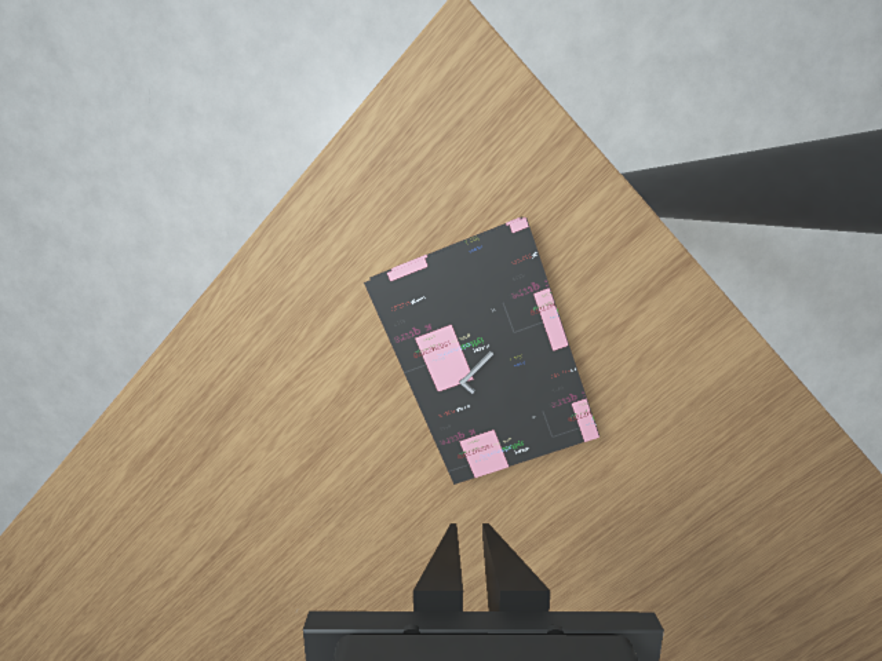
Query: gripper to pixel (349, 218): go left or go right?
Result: Left
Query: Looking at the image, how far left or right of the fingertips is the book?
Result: 0.6 in to the right
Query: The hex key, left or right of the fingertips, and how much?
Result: 0.6 in to the right
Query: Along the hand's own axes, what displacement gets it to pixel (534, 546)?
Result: 3.1 in to the right, 7.7 in down, 8.9 in forward
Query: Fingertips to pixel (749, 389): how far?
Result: 13.0 in
